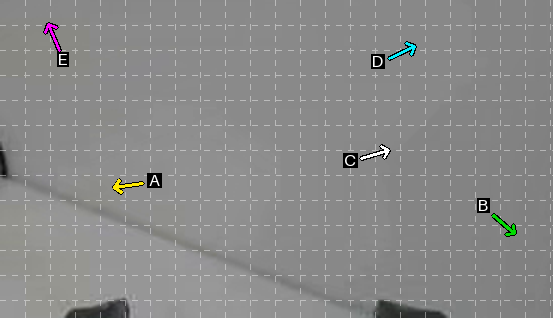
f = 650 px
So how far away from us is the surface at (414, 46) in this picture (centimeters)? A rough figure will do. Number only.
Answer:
51
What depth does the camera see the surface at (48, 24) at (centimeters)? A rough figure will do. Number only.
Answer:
59
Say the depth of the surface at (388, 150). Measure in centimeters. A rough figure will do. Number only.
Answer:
53
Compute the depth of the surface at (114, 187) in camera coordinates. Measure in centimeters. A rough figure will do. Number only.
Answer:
61
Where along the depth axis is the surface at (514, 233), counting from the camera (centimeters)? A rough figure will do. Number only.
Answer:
52
